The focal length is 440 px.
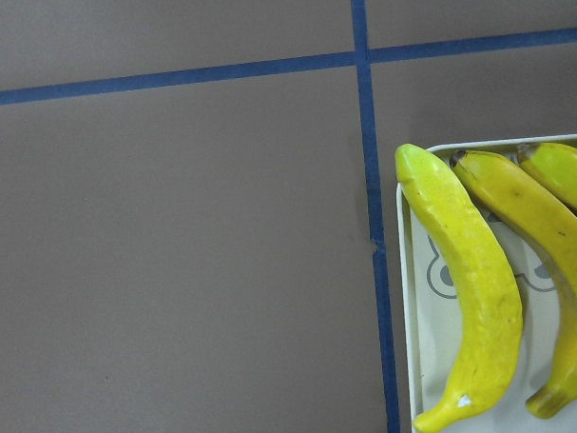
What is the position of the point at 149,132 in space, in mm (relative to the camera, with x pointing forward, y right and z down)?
(330, -103, -62)

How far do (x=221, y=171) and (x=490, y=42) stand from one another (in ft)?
0.702

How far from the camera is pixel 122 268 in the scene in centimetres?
33.7

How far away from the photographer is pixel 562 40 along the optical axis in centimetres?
31.2

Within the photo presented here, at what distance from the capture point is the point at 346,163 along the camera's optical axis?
12.76 inches

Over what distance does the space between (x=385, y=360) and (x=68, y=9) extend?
35.1cm

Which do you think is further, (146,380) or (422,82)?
(146,380)

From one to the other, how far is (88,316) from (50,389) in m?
0.068

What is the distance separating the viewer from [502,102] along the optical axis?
31.6 centimetres

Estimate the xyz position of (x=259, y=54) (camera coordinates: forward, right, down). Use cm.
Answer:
(32.3, -2.1, -11.8)

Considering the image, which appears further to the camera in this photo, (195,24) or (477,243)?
(195,24)

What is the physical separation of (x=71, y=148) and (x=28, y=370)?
178mm

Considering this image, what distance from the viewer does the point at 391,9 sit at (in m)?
0.316

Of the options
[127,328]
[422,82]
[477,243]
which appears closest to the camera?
[477,243]

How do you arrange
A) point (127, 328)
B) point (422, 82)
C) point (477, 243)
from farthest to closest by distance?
point (127, 328)
point (422, 82)
point (477, 243)

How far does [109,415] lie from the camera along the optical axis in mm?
344

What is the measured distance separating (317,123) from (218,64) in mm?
85

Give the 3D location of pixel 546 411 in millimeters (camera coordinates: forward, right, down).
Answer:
(306, 180, 137)

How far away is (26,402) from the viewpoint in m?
0.347

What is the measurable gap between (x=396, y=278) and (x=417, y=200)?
6.9 cm

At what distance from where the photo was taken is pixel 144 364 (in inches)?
13.40

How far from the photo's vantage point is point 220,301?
335 mm
